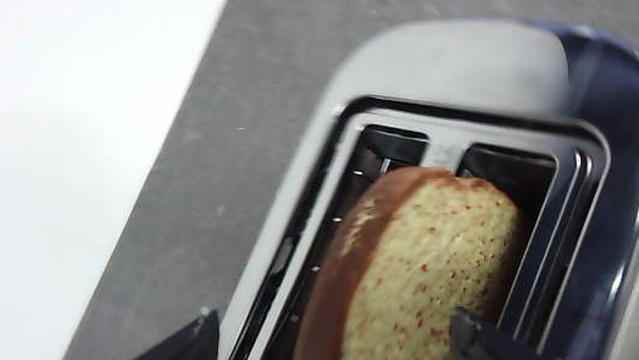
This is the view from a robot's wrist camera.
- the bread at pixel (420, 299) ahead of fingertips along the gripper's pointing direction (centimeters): 5.7
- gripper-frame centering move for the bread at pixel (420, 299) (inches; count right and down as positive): (+1.2, +1.0)
